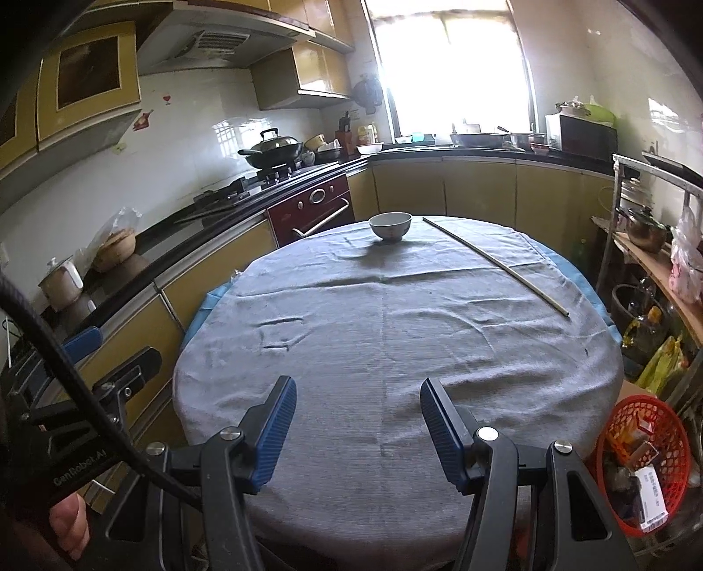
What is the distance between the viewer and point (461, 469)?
68mm

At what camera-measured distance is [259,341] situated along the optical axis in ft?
1.474

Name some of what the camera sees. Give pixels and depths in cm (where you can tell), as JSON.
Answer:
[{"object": "long thin stick", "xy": [497, 262], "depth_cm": 51.4}, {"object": "grey tablecloth", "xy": [395, 334], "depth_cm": 40.7}, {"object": "white bowl", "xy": [389, 225], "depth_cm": 64.0}, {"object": "red basket", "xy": [636, 444]}]

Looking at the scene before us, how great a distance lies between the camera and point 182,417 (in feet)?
1.076

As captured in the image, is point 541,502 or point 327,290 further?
point 327,290

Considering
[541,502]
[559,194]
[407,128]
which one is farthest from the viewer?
[407,128]

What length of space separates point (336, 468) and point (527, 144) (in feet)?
6.053

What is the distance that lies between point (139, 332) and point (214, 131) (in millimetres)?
1149

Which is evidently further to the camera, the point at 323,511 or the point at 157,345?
the point at 157,345

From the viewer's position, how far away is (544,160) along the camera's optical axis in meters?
1.032

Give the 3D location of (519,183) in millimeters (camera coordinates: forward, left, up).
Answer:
(1167, -897, 691)

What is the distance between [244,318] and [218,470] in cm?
49.4

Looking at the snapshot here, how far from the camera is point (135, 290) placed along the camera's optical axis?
43.4cm

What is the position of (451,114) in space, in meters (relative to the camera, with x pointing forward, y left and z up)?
(1.540, -0.718, 1.461)

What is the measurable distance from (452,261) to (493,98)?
1815mm

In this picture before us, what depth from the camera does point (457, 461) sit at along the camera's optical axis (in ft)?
0.235

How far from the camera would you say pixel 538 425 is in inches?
9.08

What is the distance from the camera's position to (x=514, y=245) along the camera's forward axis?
0.575 metres
